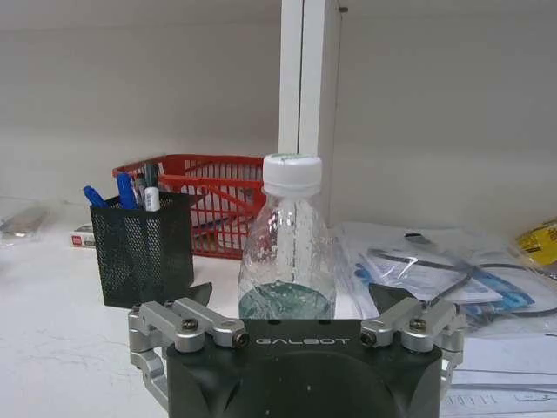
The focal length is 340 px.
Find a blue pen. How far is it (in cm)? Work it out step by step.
Pixel: (90, 192)
Endpoints: (85, 187), (101, 206)
Apparent span = √((101 − 85)² + (206 − 187)²) = 25 px
Physical span ≈ 2.3 cm
Distance from the camera = focal length × physical span / apparent span = 340 × 2.3 / 25 = 31.3 cm
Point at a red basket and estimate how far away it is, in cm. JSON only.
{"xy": [224, 182], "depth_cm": 41.7}
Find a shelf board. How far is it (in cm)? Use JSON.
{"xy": [20, 15], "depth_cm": 50.9}
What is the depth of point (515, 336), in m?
0.30
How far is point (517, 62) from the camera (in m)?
0.46
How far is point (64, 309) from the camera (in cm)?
34.9
